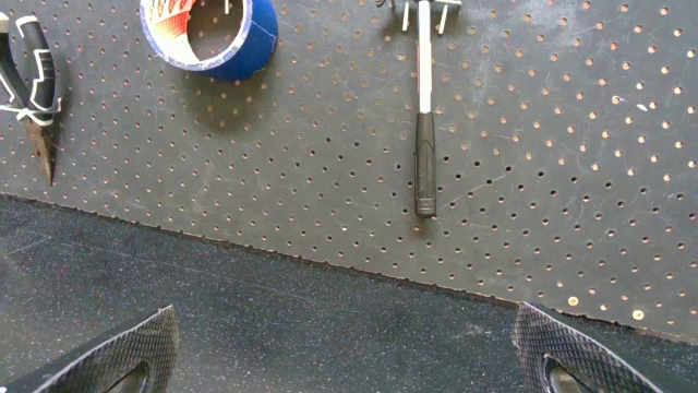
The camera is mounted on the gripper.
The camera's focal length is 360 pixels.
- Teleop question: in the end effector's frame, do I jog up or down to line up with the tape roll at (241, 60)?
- For pointing at the tape roll at (241, 60), the required vertical shift in the end effector's frame is up.
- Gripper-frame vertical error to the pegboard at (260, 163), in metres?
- The gripper's vertical error to the pegboard at (260, 163), expressed in its own frame, is 0.055 metres down.
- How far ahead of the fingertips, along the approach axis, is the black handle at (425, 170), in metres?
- 0.207 metres forward.
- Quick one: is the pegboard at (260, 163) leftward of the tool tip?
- Yes
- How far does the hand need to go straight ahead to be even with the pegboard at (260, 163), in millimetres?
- It's 237 millimetres.
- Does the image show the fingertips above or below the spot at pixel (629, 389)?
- In the image, the fingertips are above the spot at pixel (629, 389).
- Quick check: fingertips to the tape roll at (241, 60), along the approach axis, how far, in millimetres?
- 225 millimetres more.
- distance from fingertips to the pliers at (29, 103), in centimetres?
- Roughly 41.3 centimetres.
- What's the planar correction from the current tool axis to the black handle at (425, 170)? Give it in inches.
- It's 2.5 inches to the right and 1.9 inches down in the gripper's frame.
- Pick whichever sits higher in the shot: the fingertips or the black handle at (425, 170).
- In the shot, the black handle at (425, 170) appears higher than the fingertips.
